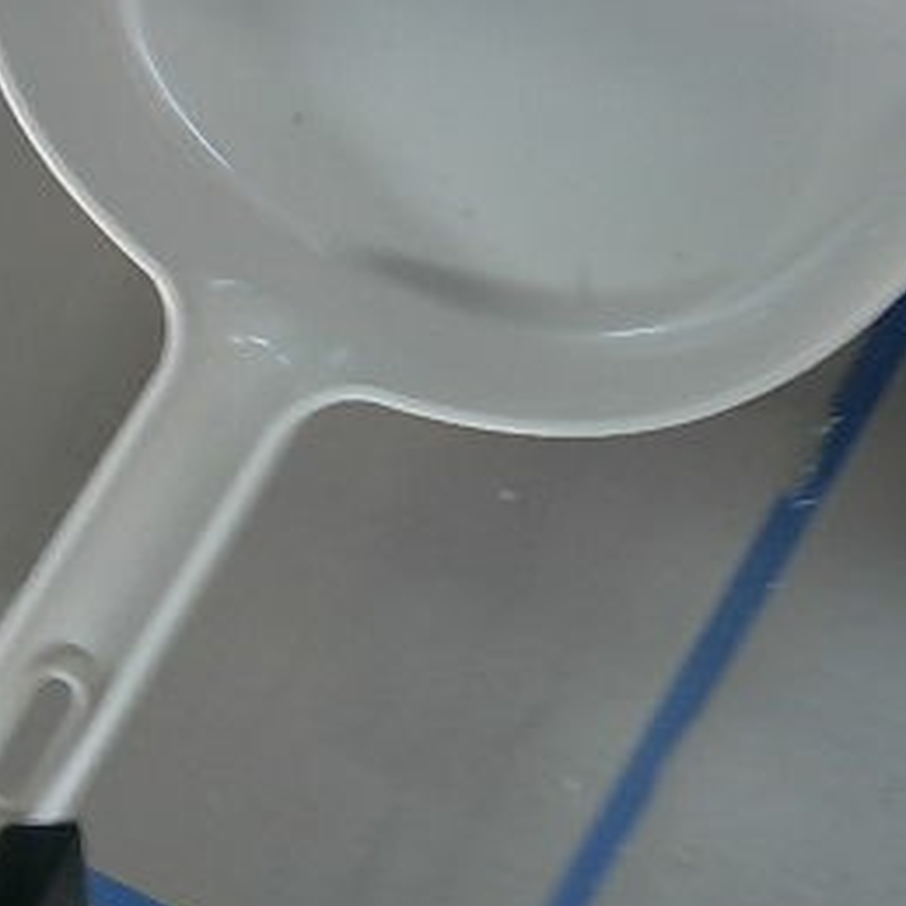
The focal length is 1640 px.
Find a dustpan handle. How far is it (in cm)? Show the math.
Position in the image: (106, 589)
Edge pixels: (38, 564), (167, 642)
Size in pixels = √((167 - 38)² + (642 - 564)²) = 151 px
Actual size ≈ 3.2 cm
Distance from the camera = focal length × actual size / size in pixels = 1640 × 3.2 / 151 = 34.8 cm
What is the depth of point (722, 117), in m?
0.37
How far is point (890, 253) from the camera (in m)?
0.36
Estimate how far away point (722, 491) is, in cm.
38.8
